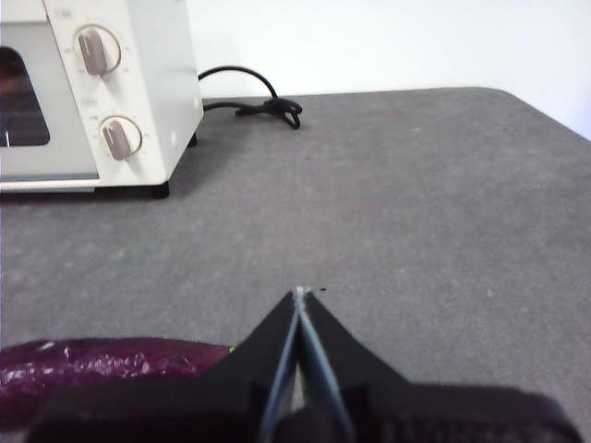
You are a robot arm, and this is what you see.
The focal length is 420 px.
1. Would the spot at pixel x=97, y=287 be farther from the viewpoint than the spot at pixel x=216, y=32? Return JSON.
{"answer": false}
2. Which is closest to the camera between the spot at pixel x=21, y=380 and the spot at pixel x=152, y=45? Return JSON.
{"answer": "spot at pixel x=21, y=380"}
3. The spot at pixel x=90, y=68 and the spot at pixel x=144, y=193: which is further from the camera? Return JSON.
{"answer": "spot at pixel x=144, y=193"}
4. How far off is the spot at pixel x=277, y=219 from whoever took this picture in m? Return JSON.
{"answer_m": 0.406}
